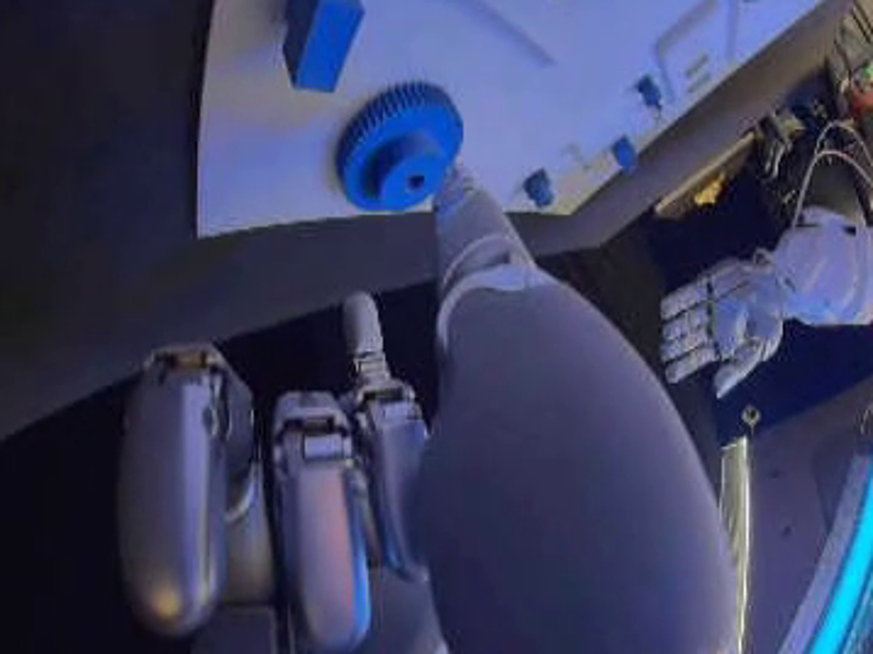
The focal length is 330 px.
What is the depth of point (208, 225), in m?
0.115
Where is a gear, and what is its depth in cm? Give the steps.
Pixel: (398, 147)
Opposite edges: (349, 201), (449, 101)
Apparent size = √((449 - 349)² + (201 - 101)²) = 141 px
Real size ≈ 5.7 cm
Distance from the camera = focal length × real size / apparent size = 330 × 5.7 / 141 = 13.3 cm
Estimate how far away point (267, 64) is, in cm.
7.7
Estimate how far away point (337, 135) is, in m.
0.119
